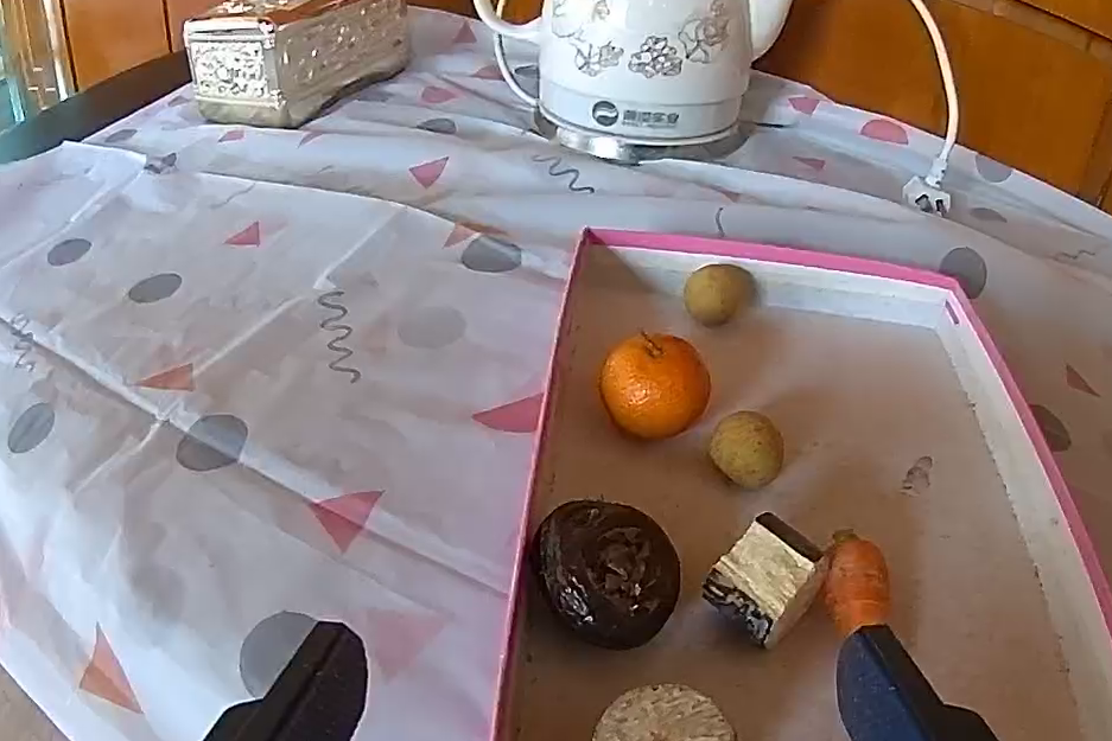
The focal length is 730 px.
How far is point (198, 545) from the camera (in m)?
0.22
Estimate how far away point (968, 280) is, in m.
0.38
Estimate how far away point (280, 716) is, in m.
0.08
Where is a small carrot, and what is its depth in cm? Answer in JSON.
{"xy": [858, 582], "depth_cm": 20.8}
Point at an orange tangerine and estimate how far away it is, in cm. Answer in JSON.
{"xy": [654, 384], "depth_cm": 25.1}
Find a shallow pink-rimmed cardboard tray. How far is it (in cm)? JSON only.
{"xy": [1058, 485], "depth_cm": 23.2}
